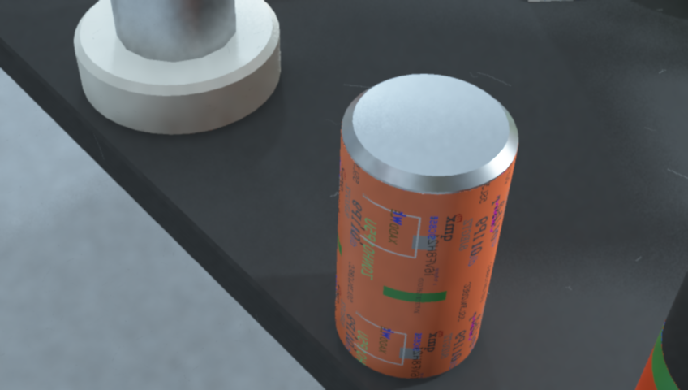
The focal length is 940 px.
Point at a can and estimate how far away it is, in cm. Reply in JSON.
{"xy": [419, 221], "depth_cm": 33.7}
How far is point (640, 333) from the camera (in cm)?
43.3
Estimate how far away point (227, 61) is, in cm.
51.4
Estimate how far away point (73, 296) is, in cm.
129.0
